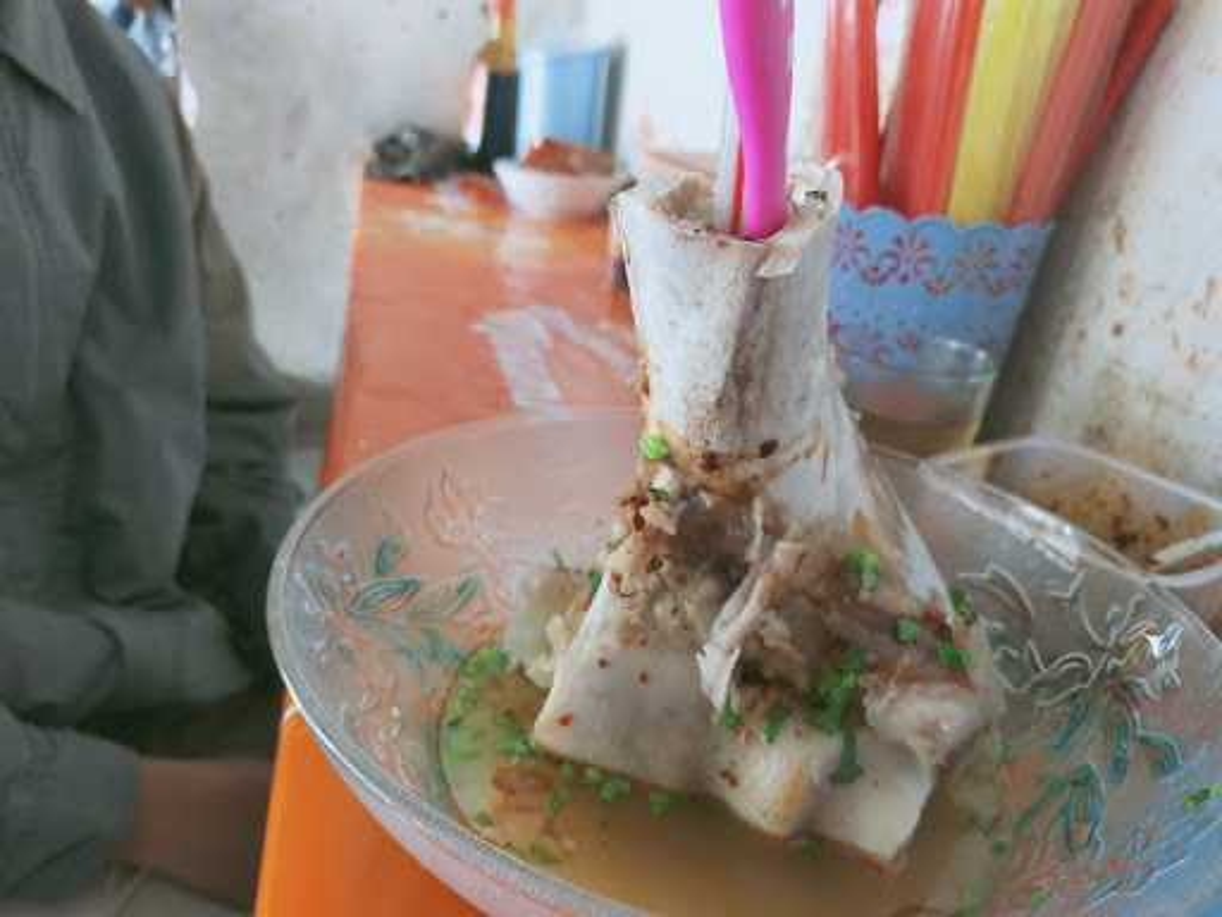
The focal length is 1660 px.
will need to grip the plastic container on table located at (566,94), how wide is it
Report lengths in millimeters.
96
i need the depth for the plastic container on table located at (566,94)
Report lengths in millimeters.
1439
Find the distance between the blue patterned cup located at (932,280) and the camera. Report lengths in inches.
31.2
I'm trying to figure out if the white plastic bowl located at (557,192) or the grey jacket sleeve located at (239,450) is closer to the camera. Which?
grey jacket sleeve
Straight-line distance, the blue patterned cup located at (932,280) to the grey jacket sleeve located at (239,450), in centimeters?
48.3
